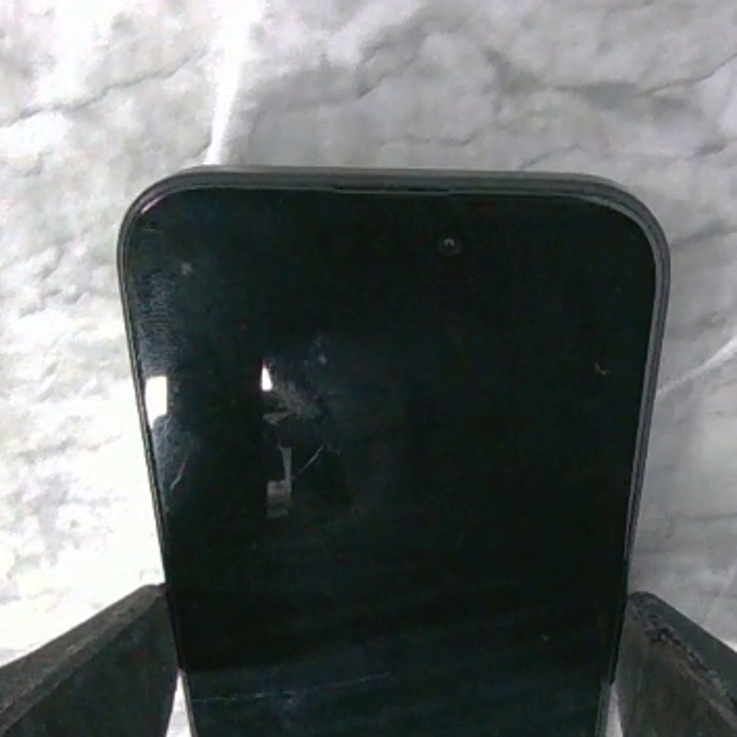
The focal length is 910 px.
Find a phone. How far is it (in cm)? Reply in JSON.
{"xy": [392, 323], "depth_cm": 11.7}
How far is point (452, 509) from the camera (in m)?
0.131
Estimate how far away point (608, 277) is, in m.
0.113
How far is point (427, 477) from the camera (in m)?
0.128
